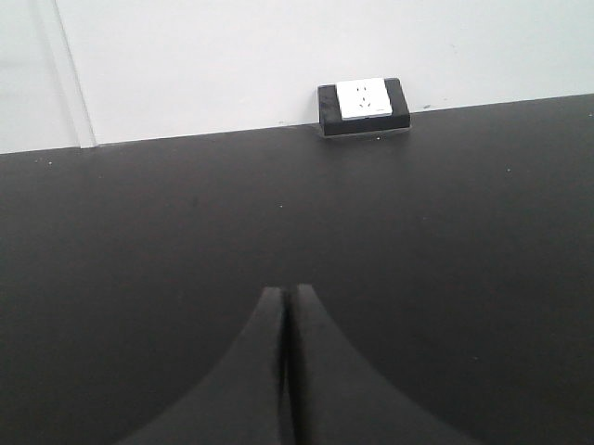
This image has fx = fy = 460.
- Say the depth of the spot at pixel x=429, y=70. Use a full sentence.
- As far as I can tell, the spot at pixel x=429, y=70 is 847mm from the camera.
- depth from camera for the spot at pixel x=369, y=331
Use a full sentence.
- The z-distance from the camera to the spot at pixel x=369, y=331 is 343mm.
- Need depth of the spot at pixel x=443, y=48 from the camera. Use a full sentence.
- The estimated depth of the spot at pixel x=443, y=48 from the camera is 830mm.
- distance camera the spot at pixel x=572, y=280
Use a full sentence.
- Looking through the camera, the spot at pixel x=572, y=280 is about 378mm away.
- Does the spot at pixel x=389, y=401 fall at a range of less than 30mm from the camera?
- No.
- Guess how far the spot at pixel x=146, y=411 is from the lens. Use a full sentence.
- The camera sees the spot at pixel x=146, y=411 at a depth of 291mm.
- How far into the scene is the spot at pixel x=251, y=210, counting from the camera? Use a full sentence.
- In camera coordinates, the spot at pixel x=251, y=210 has a depth of 543mm.
